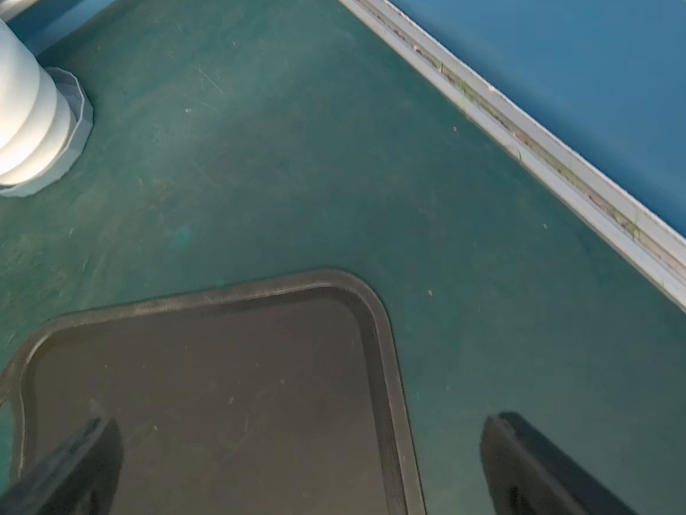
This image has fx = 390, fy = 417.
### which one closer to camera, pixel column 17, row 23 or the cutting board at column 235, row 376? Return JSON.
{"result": "cutting board at column 235, row 376"}

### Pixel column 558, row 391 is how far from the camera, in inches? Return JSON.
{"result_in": 10.2}

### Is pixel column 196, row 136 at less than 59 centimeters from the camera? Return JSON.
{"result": true}

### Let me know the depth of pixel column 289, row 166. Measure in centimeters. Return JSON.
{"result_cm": 32.8}

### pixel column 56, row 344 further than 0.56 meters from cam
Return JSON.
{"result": false}

